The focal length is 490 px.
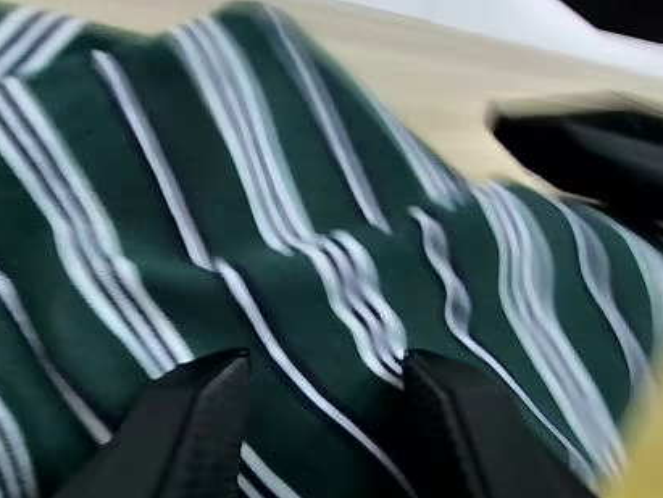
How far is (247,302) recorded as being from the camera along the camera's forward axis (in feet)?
0.341

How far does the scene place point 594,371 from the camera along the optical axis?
12.5cm

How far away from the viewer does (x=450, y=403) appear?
69mm

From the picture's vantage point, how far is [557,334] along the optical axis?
0.122m

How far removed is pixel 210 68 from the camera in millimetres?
135

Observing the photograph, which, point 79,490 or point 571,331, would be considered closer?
point 79,490

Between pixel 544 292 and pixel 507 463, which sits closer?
pixel 507 463

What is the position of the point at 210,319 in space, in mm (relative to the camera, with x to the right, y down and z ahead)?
(-26, 15, 101)

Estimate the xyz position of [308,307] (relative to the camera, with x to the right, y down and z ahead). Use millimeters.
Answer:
(-5, 13, 106)

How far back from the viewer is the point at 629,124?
0.137 metres

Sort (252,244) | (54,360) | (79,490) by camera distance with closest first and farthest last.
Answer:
1. (79,490)
2. (54,360)
3. (252,244)

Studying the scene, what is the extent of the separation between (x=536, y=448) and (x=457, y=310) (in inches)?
2.16

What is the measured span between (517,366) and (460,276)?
2.5cm

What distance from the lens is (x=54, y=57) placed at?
0.432ft

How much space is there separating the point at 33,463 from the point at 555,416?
110mm

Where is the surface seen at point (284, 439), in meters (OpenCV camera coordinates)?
(-0.009, 0.037, 0.090)

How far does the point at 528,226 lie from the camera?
0.437 feet

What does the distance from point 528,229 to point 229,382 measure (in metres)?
0.091

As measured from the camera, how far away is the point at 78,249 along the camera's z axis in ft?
0.322

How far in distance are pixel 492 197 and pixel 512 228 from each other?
0.034 feet

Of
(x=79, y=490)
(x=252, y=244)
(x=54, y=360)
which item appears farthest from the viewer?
(x=252, y=244)

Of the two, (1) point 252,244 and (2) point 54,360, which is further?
(1) point 252,244

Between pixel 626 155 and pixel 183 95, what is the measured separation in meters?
0.115
